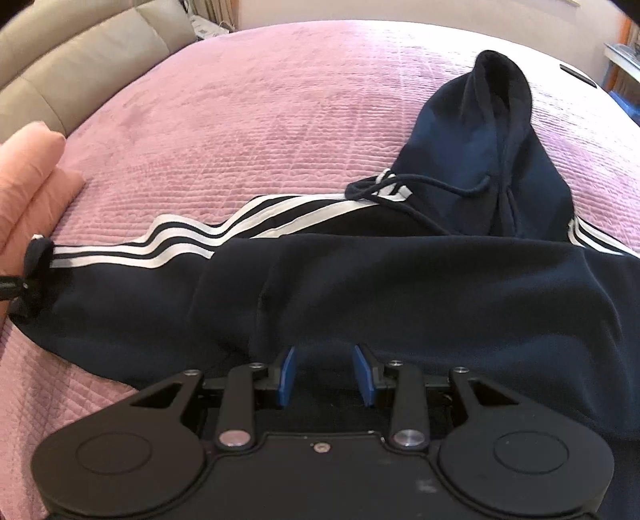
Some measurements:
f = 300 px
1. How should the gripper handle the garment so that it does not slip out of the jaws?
Pinch a thick fold of fabric firmly.
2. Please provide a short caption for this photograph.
Robot gripper above clothing on a bed
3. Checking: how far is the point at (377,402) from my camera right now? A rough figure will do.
9 cm
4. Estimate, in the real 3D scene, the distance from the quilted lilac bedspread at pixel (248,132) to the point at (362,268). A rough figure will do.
33 cm
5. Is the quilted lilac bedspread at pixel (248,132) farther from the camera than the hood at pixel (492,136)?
yes
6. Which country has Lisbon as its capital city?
Lisbon is the capital city of Portugal.
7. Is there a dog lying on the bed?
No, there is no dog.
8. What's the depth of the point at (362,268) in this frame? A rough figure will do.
16 cm
